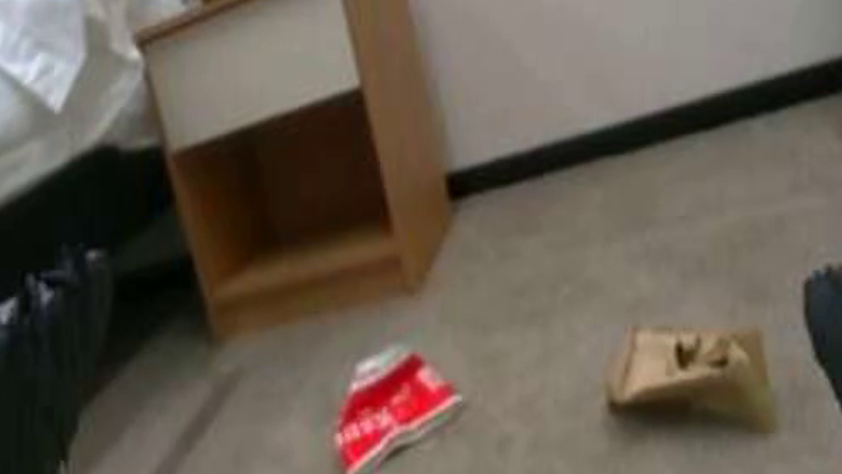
Q: Compute the real length of the red-and-white packet at x=399, y=396. Report lengths in centimeters.
A: 14.6 cm
